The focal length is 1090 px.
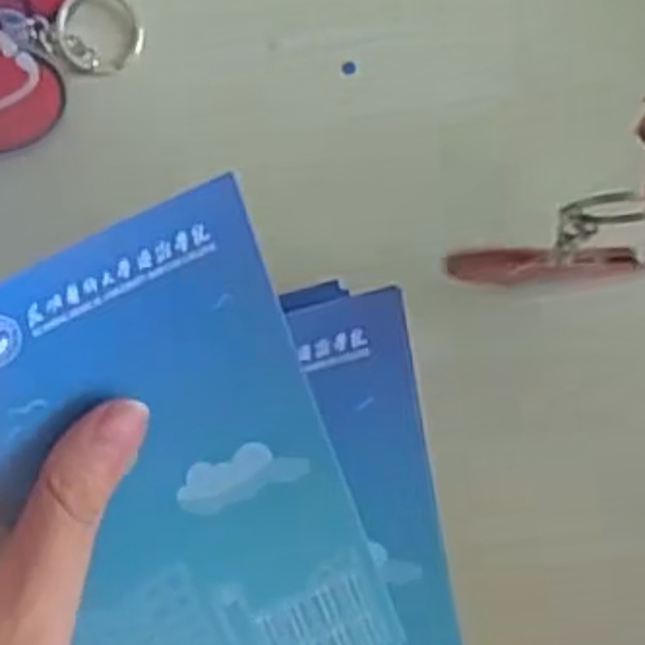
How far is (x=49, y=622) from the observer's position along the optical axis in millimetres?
227

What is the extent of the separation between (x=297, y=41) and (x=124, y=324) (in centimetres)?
12.2

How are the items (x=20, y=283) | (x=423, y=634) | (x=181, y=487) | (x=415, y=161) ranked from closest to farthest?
(x=20, y=283)
(x=181, y=487)
(x=423, y=634)
(x=415, y=161)

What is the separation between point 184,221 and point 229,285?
0.062ft

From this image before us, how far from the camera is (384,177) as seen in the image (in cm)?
33.2

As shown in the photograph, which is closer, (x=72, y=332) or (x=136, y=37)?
(x=72, y=332)

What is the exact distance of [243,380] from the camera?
0.262 meters

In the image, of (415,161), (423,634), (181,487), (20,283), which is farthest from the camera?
(415,161)

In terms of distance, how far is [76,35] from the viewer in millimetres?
310

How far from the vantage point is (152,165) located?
0.319 m

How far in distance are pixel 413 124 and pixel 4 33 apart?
12.2cm

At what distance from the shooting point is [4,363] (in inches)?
9.15

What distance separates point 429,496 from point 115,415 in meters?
0.091

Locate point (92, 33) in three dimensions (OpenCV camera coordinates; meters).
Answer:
(-0.067, -0.084, 0.312)

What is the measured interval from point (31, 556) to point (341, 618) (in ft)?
0.300

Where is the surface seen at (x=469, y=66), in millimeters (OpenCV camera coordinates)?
(43, -76, 332)

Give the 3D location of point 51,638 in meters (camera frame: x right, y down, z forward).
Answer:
(-0.058, 0.068, 0.227)

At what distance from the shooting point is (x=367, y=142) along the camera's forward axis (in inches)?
13.03

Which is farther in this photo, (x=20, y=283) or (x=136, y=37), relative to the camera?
(x=136, y=37)

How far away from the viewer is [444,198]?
334mm

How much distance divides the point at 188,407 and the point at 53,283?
4.7 centimetres

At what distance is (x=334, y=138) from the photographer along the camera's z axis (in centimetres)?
32.9

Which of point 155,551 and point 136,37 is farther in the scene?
point 136,37
